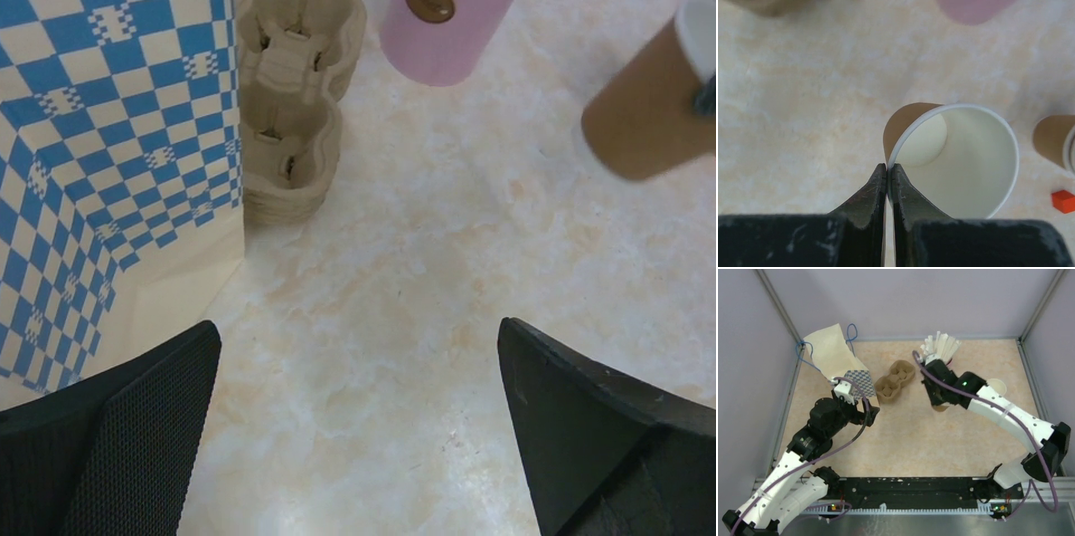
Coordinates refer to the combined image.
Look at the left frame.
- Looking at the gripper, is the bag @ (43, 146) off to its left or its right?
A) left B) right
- A)
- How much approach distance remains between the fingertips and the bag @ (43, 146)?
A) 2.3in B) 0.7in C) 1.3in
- A)
